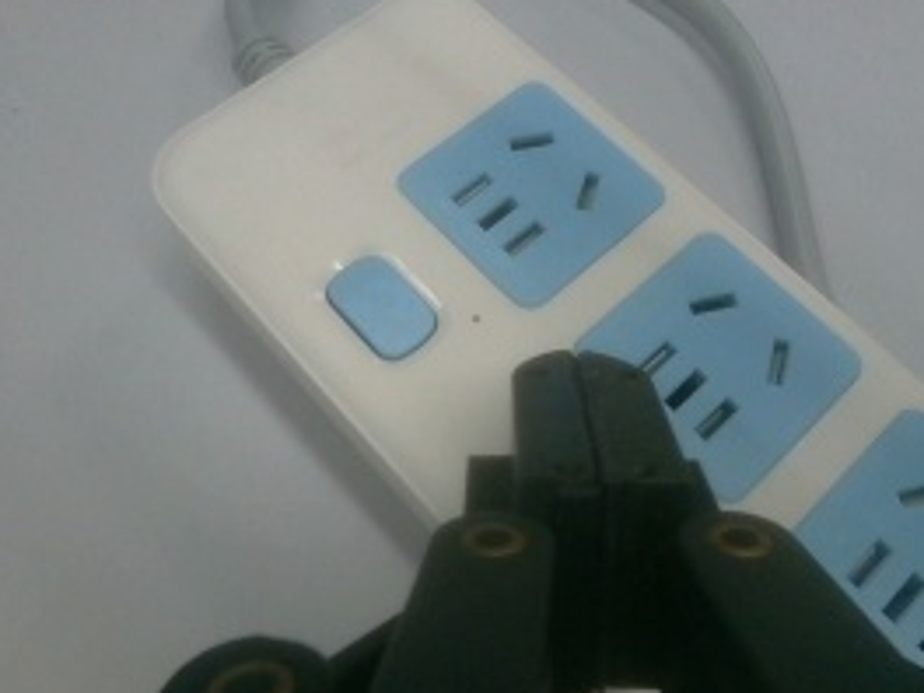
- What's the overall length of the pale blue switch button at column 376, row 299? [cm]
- 1.8 centimeters
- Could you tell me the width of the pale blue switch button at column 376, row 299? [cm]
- 1.2 centimeters
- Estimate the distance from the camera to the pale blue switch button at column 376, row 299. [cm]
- 12.1 centimeters
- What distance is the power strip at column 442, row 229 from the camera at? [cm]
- 12.6 centimeters
